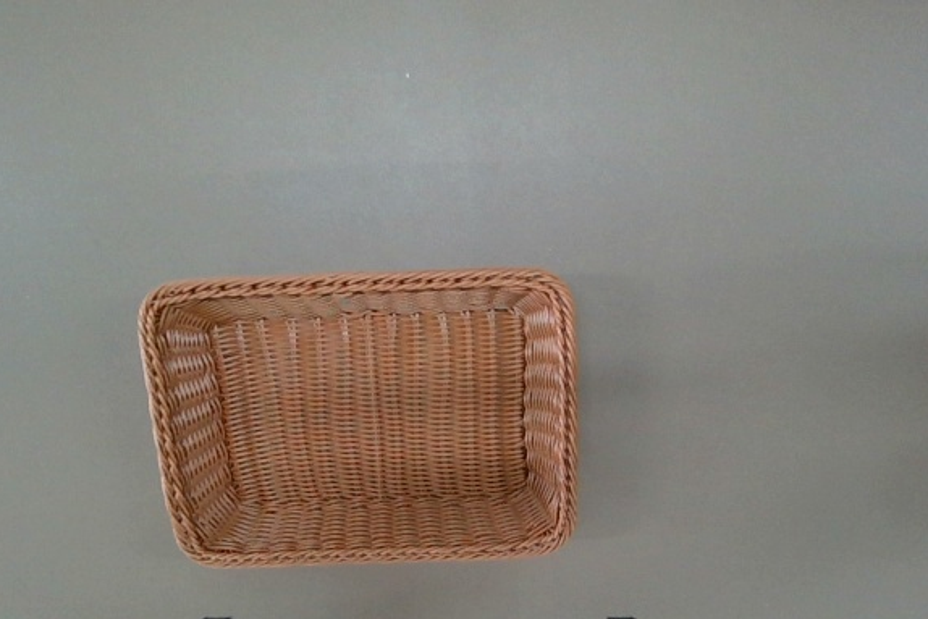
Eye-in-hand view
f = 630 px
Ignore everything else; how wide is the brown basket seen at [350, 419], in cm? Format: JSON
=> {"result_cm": 24.0}
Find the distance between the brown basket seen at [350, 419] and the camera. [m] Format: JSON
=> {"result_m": 0.566}
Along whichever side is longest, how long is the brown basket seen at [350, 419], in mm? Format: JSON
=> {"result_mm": 340}
